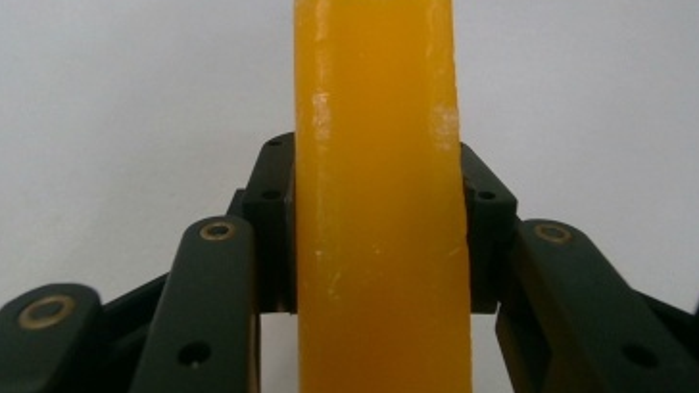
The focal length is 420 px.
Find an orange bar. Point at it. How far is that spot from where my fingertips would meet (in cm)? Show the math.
Where the fingertips would meet: at (352, 160), depth: about 10.8 cm
Orange bar: at (375, 186), depth: about 8.0 cm
Ahead = object depth - fingertip depth = 8.0 - 10.8 = -2.8 cm
Right of the fingertips: about 0.3 cm
Down from the fingertips: about 0.6 cm
Total distance = sqrt(ahead^2 + right^2 + down^2) = sqrt((-2.8)^2 + 0.3^2 + 0.6^2) = 2.9 cm
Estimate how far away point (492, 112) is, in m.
0.188
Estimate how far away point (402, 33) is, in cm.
8.4
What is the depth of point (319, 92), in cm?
8.2
